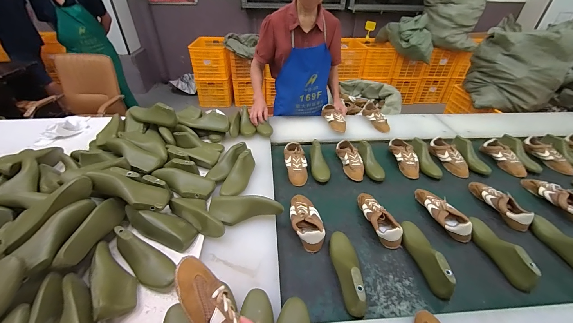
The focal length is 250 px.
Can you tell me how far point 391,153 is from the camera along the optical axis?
3.986 feet

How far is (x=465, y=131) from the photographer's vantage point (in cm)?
141.7

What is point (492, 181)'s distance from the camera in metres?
1.206

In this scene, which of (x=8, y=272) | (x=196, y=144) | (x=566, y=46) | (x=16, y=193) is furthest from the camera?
(x=566, y=46)

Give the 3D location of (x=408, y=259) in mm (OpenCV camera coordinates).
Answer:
(389, 311, 792)

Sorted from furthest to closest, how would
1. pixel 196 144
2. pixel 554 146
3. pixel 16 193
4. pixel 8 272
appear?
pixel 554 146, pixel 196 144, pixel 16 193, pixel 8 272

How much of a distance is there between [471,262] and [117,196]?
3.797ft

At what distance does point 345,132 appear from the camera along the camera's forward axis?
4.304 ft

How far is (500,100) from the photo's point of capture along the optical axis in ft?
5.569

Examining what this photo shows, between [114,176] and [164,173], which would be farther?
[164,173]

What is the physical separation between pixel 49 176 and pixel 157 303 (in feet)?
2.130

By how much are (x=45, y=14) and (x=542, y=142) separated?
335.2cm

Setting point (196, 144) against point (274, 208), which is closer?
point (274, 208)

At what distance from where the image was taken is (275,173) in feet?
3.606

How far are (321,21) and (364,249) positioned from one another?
1.069 metres

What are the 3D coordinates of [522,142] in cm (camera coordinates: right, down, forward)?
(118.9, -9.8, 125.0)

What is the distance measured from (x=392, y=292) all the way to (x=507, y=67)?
1.776 metres

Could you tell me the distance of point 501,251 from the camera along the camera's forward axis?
2.500ft

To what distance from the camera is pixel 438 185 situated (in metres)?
1.077

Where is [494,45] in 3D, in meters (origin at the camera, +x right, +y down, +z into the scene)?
(1.398, -0.777, 1.668)

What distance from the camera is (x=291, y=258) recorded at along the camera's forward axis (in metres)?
0.779

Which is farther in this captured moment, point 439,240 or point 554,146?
point 554,146

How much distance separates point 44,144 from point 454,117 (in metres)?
2.188
